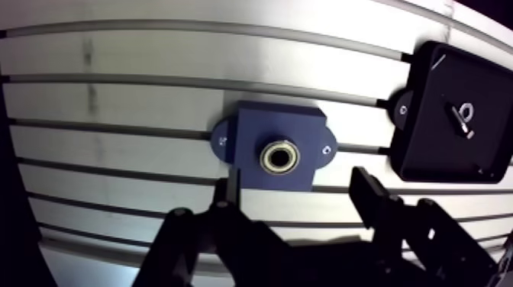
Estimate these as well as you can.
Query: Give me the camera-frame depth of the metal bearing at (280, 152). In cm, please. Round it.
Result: around 25 centimetres
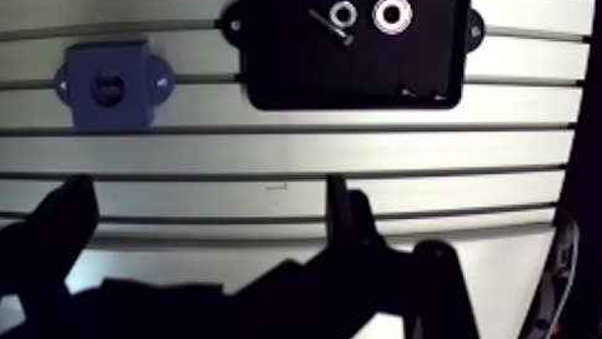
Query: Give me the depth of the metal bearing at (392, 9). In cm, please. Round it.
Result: around 41 centimetres
